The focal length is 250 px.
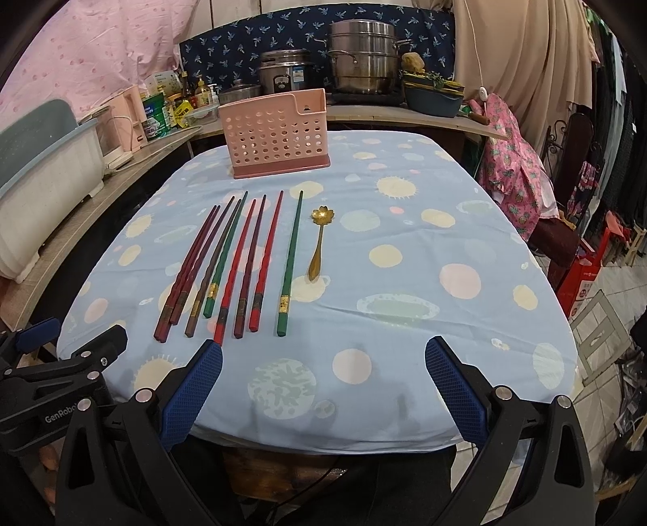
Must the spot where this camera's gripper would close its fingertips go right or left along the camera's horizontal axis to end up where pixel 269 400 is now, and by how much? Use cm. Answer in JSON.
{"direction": "left", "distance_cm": 4.3}

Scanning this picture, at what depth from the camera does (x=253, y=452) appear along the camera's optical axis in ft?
1.160

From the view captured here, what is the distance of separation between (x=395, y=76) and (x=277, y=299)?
3.309ft

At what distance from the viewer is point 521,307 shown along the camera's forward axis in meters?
0.200

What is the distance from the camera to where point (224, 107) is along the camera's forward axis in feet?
1.108

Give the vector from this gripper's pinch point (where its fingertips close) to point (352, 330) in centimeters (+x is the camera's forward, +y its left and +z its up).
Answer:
(7.8, -2.1, -1.3)

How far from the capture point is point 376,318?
0.214m

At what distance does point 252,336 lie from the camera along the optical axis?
8.24 inches

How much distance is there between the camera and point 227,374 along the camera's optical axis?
18.4 centimetres

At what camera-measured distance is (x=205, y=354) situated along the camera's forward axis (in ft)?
0.302

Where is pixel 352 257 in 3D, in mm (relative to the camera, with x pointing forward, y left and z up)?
(268, -29, 15)

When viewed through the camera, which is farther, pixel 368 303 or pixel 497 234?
pixel 497 234

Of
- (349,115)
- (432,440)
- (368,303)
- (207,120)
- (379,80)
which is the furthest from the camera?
(207,120)

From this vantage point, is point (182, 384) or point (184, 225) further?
point (184, 225)

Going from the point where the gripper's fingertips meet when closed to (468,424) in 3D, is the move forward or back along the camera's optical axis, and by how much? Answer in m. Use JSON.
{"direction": "back", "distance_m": 0.065}

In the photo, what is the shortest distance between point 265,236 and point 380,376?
0.214m

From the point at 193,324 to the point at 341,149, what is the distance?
18.03 inches

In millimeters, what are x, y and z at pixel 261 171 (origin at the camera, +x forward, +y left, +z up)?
(433, 119, 187)

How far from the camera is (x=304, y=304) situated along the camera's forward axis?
230 mm

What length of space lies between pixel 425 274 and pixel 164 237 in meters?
0.367

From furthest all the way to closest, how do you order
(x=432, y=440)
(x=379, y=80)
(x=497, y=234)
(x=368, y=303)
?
(x=379, y=80) → (x=497, y=234) → (x=368, y=303) → (x=432, y=440)

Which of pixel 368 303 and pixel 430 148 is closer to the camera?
pixel 368 303

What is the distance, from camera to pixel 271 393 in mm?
171

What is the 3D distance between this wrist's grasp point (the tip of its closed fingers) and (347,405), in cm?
7.1

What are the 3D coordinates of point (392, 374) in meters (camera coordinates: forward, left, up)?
(0.176, -0.051, -0.079)

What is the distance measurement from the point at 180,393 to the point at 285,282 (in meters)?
0.180

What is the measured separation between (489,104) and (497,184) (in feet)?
1.419
